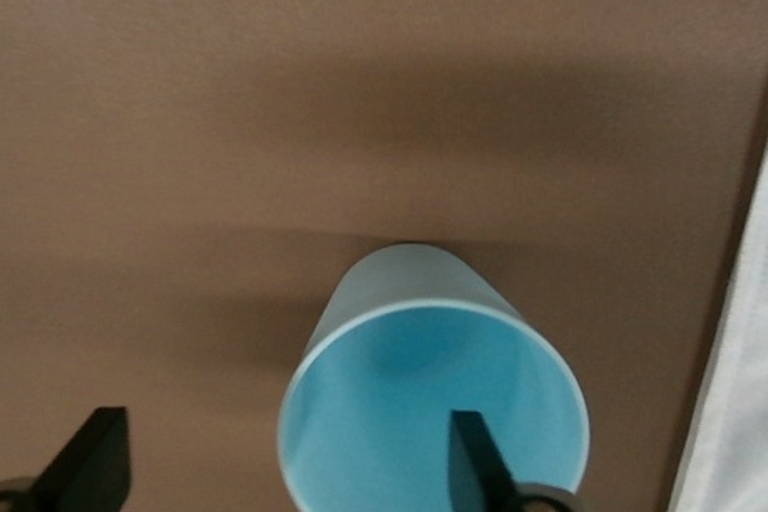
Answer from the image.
* **lateral correction for the cup seen at 414,345:** Right.
* **camera range to the cup seen at 414,345:** 24 centimetres.
